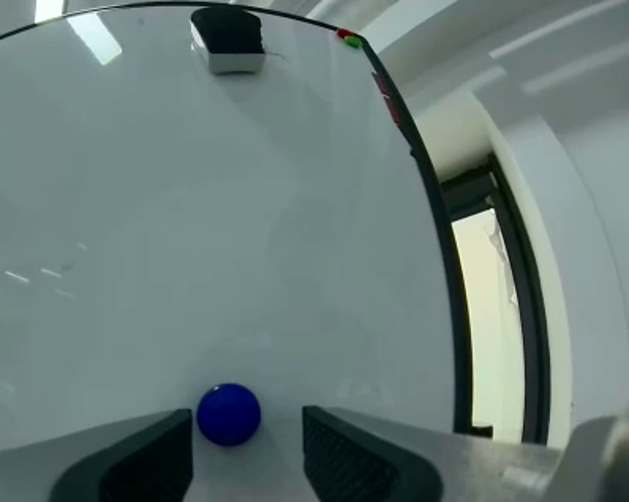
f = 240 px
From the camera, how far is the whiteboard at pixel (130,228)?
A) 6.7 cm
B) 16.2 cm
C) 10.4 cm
C
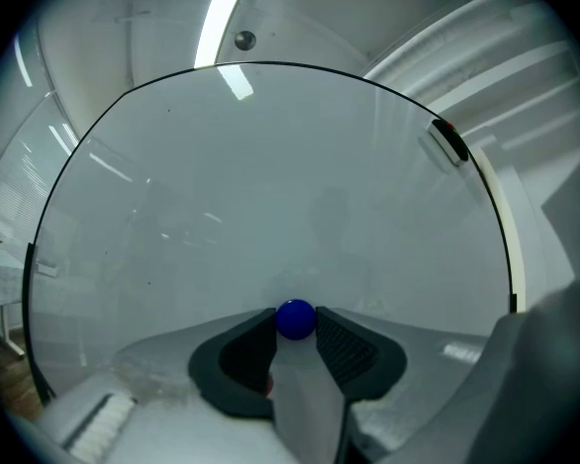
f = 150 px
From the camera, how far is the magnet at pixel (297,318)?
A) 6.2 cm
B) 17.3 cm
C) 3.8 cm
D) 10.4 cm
D
